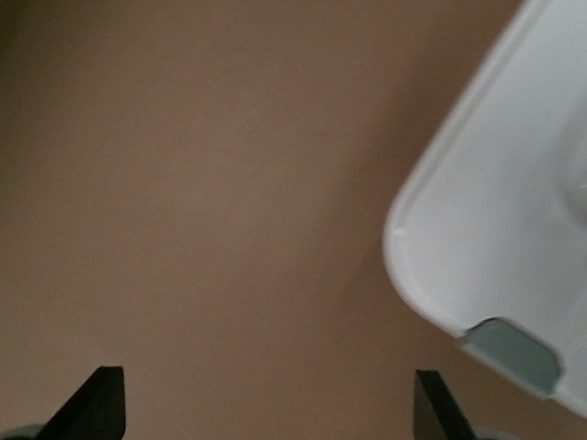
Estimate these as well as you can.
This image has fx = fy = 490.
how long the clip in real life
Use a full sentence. The longest side of the clip is approximately 6.4 centimeters.
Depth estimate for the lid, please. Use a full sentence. The camera sees the lid at a depth of 30.1 centimeters.
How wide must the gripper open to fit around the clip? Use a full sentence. To grasp the clip, the gripper must open about 3.2 centimeters.
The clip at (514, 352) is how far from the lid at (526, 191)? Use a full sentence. The straight-line distance between the lid and the clip is 10.4 centimeters.
